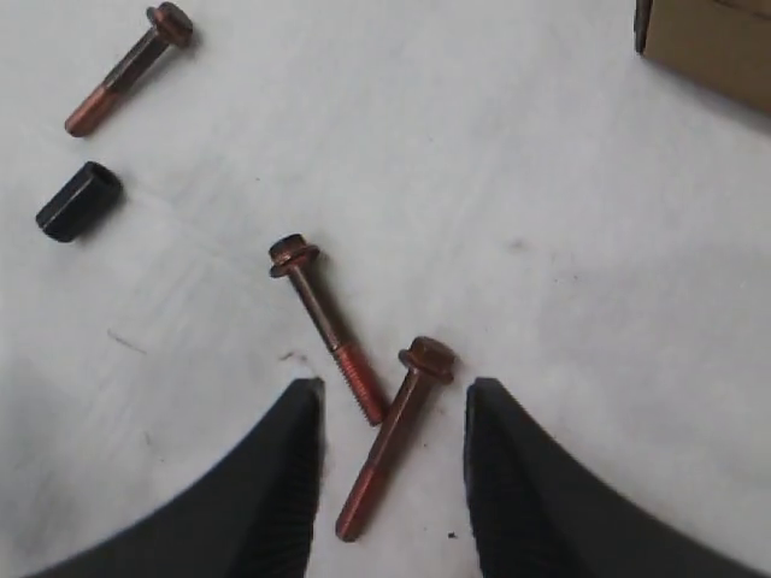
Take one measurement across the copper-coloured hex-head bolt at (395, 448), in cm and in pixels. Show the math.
Physical span: about 6.9 cm
Endpoints: (368, 521), (435, 341)
Span in pixels = sqrt((435 - 368)^2 + (521 - 341)^2) = 192 px
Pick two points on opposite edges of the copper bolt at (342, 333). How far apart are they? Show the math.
Physical span: about 6.8 cm
Endpoints: (281, 241), (384, 396)
Span in pixels = sqrt((384 - 281)^2 + (396 - 241)^2) = 186 px
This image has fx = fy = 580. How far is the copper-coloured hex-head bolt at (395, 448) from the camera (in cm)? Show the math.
Distance from the camera = focal length * physical span / span in pixels = 580 * 6.9 / 192 = 20.8 cm
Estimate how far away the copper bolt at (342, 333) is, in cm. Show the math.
Distance from the camera = focal length * physical span / span in pixels = 580 * 6.8 / 186 = 21.2 cm
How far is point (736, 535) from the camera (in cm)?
17.2
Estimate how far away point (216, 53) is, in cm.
25.7
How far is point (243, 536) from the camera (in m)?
0.065
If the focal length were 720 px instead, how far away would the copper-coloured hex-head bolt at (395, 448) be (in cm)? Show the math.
Distance from the camera = focal length * physical span / span in pixels = 720 * 6.9 / 192 = 25.9 cm
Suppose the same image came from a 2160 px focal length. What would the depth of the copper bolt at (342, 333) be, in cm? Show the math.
Distance from the camera = focal length * physical span / span in pixels = 2160 * 6.8 / 186 = 79.0 cm
